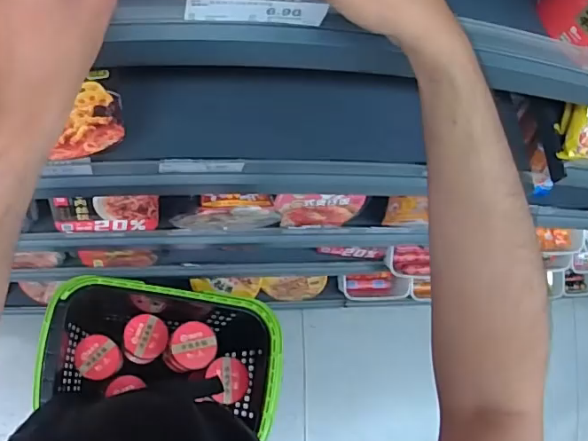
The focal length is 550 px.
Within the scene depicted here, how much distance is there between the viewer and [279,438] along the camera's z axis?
1.535m

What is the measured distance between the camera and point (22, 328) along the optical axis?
4.400 ft

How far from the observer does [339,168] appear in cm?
77.1

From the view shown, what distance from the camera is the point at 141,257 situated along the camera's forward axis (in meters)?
1.146

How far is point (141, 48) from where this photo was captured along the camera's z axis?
48.3cm

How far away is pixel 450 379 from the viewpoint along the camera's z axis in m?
0.378

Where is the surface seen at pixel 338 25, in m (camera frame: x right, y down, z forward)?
(0.042, -0.142, 0.389)

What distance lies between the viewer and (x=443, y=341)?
0.384m

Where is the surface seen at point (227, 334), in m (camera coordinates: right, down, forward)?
(-0.157, 0.274, 1.299)

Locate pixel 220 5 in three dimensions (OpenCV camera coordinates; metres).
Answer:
(-0.041, -0.146, 0.351)

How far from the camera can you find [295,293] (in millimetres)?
1529

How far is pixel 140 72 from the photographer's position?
58.6 cm
